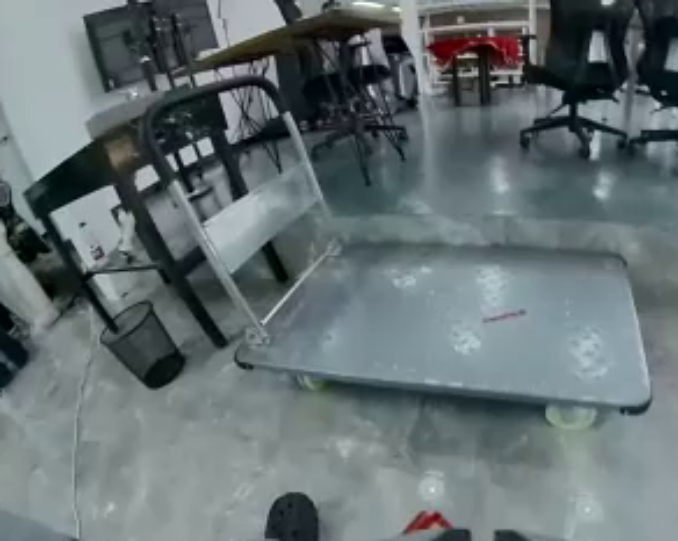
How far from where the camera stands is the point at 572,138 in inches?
76.44

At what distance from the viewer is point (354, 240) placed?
4.817 ft

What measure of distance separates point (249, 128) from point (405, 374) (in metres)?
4.160

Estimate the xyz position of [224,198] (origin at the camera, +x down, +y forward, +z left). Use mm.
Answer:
(-448, 2353, 713)

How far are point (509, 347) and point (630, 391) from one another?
301 mm

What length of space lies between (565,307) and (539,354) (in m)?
0.199

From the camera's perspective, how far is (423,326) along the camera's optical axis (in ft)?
2.990

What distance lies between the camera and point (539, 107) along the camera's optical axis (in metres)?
3.187

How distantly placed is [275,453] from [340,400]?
9.51 inches

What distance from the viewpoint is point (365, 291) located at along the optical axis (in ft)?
3.756

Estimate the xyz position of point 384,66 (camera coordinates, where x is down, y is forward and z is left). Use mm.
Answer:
(-1287, 2207, -202)

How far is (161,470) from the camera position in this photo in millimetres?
1046

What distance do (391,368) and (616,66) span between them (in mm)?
1866

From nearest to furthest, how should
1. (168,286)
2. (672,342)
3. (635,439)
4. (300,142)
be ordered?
(635,439), (672,342), (300,142), (168,286)

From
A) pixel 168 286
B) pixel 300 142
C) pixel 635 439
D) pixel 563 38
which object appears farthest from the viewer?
pixel 168 286

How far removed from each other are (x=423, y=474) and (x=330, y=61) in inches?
93.51

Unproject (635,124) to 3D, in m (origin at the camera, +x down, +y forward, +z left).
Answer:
(-1.115, 1.781, -1.794)

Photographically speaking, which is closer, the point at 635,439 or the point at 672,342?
the point at 635,439

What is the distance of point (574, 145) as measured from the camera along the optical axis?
1790 millimetres

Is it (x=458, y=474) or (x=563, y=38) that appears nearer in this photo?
(x=458, y=474)

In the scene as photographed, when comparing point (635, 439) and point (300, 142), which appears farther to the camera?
point (300, 142)

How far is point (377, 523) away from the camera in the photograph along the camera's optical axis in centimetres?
67.3

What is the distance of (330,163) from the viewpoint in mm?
2356
